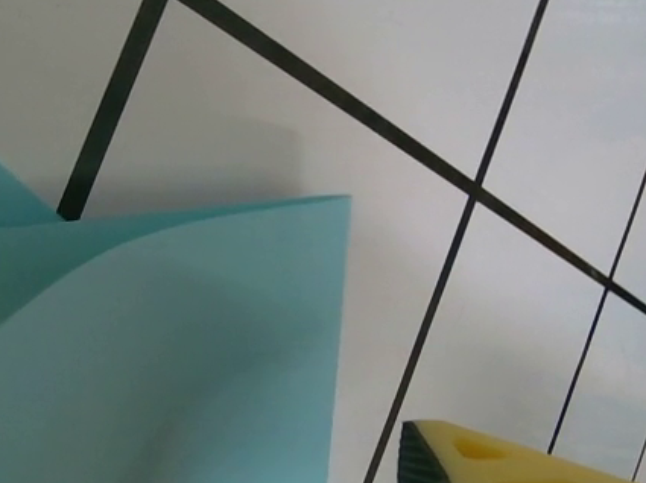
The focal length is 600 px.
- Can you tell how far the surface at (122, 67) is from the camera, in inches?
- approximately 3.6 in
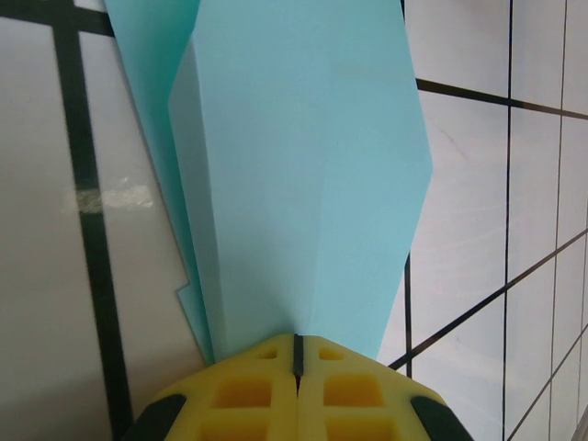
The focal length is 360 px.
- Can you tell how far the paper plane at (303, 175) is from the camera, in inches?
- approximately 3.4 in
